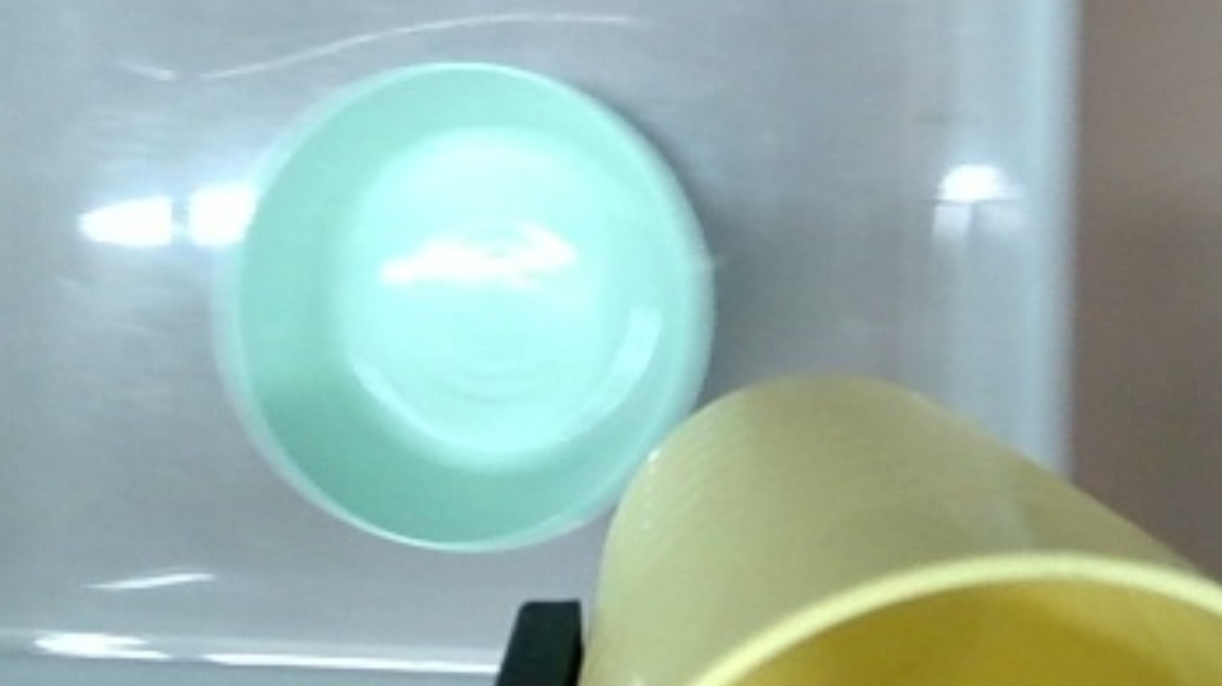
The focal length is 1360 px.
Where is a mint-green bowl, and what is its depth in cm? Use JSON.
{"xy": [463, 288], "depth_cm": 37.9}
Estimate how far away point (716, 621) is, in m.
0.118
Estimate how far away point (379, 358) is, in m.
0.380
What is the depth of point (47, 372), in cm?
38.8
